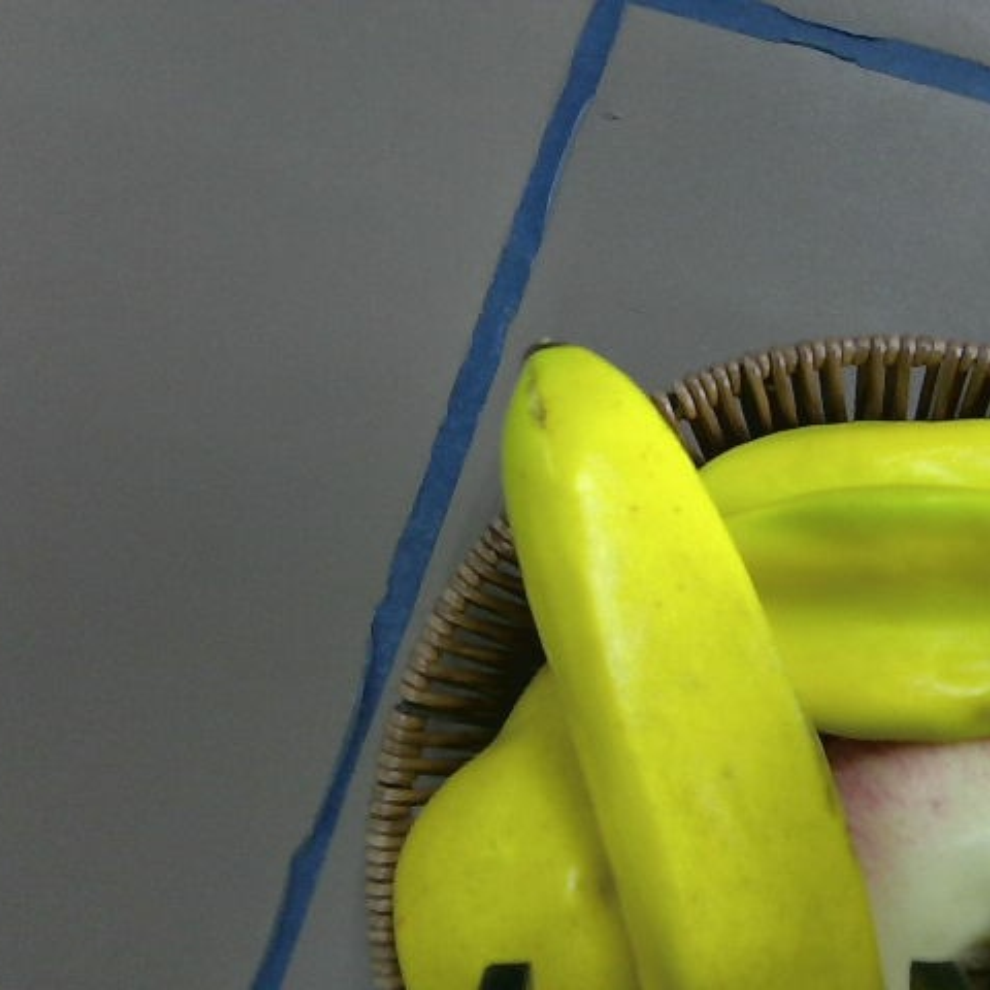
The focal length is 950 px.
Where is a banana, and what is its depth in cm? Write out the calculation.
Position in the image: (741, 892)
Edges: (563, 710), (775, 648)
Size in the image = sqrt((775 - 563)^2 + (710 - 648)^2) = 221 px
True size: about 3.5 cm
Depth = focal length * true size / size in the image = 950 * 3.5 / 221 = 15.0 cm
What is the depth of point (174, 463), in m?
0.268
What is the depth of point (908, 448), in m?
0.196
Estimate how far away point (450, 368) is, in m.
0.263
